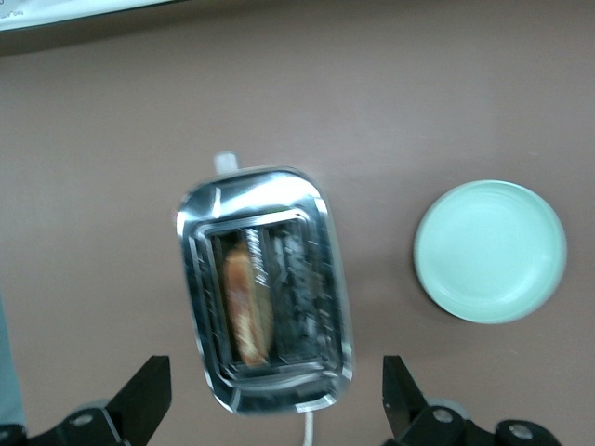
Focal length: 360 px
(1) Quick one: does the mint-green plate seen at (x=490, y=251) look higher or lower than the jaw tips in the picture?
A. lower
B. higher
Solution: B.
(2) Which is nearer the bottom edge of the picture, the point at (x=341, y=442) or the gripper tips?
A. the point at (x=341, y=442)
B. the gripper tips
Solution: A.
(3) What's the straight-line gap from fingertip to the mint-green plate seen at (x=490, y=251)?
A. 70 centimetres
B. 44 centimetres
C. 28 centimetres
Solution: B.
